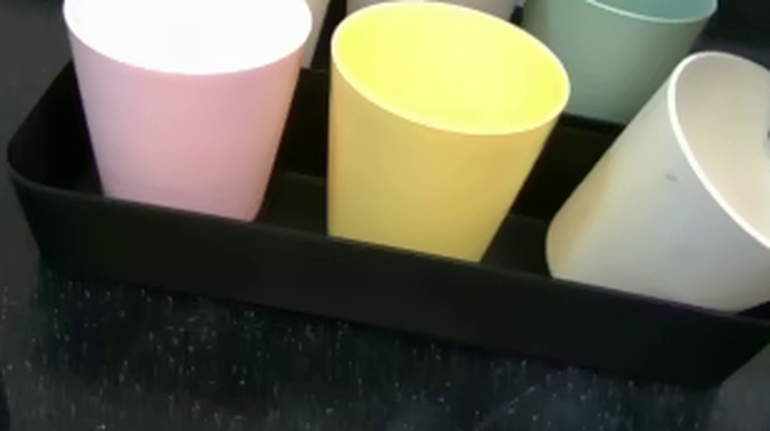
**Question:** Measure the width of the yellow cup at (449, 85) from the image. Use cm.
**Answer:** I'd estimate 6.3 cm.

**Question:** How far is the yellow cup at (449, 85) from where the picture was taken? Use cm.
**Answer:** It's 28.8 cm away.

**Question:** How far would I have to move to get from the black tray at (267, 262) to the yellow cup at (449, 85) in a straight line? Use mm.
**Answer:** Looks like 90 mm.

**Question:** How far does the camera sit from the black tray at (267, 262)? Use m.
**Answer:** About 0.261 m.

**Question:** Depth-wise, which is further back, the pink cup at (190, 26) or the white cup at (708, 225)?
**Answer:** It's the pink cup.

